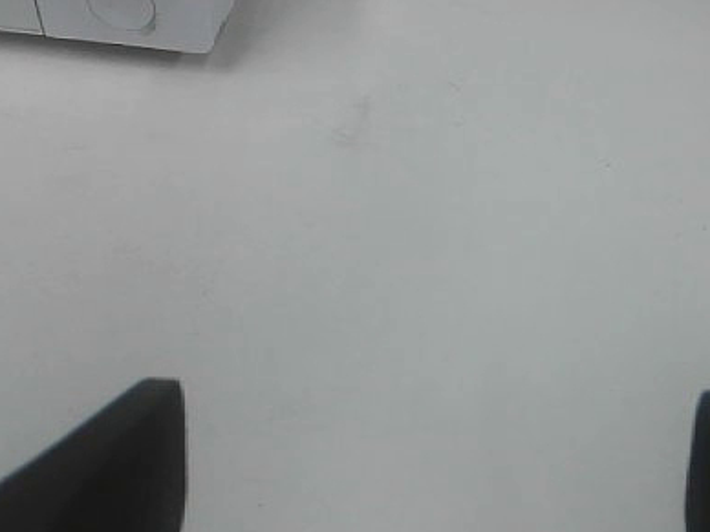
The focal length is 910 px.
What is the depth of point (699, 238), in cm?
47.9
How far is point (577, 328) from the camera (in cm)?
43.4
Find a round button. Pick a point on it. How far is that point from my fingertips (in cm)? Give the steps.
Where the fingertips would meet: at (450, 448), depth ≈ 12.0 cm
Round button: at (121, 2), depth ≈ 49.2 cm
Forward = object depth − fingertip depth = 49.2 − 12.0 = 37.2 cm
Right of the fingertips ≈ -17.5 cm
Down from the fingertips ≈ -14.3 cm
Distance = √(forward² + right² + down²) = √(37.2² + (-17.5)² + (-14.3)²) = 43.5 cm
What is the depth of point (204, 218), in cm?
45.7
